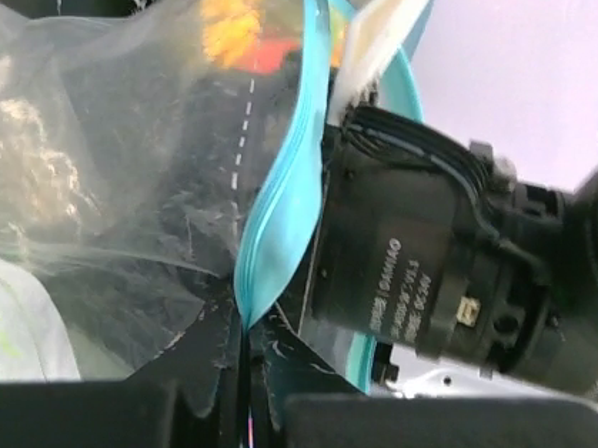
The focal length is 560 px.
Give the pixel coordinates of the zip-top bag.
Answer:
(83,116)

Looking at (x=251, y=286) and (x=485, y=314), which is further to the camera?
(x=485, y=314)

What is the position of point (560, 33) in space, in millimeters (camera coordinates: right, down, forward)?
(259, -190, 569)

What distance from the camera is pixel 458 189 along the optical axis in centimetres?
15.0

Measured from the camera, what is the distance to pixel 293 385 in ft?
0.266

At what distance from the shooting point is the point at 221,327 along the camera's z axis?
10.6cm

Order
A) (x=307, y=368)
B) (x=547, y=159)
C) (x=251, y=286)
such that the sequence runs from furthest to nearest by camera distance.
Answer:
(x=547, y=159) → (x=251, y=286) → (x=307, y=368)

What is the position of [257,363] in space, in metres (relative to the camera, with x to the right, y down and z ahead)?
(-0.007, 0.023, 0.090)

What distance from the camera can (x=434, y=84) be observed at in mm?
666

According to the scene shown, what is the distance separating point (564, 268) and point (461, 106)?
553 millimetres

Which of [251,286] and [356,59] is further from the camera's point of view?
[356,59]

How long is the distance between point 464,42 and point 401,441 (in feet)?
2.130

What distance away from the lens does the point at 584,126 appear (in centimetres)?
60.5

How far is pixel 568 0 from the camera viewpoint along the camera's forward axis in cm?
55.0

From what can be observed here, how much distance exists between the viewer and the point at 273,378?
83 millimetres

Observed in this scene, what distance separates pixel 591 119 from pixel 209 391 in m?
0.624

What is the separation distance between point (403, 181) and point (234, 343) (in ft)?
0.244

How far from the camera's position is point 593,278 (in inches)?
5.28
